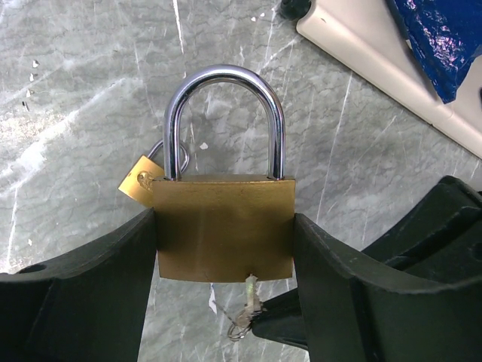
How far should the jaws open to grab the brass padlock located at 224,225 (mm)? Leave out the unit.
55
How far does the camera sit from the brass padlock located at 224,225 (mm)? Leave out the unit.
135
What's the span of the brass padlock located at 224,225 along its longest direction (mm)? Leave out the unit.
99
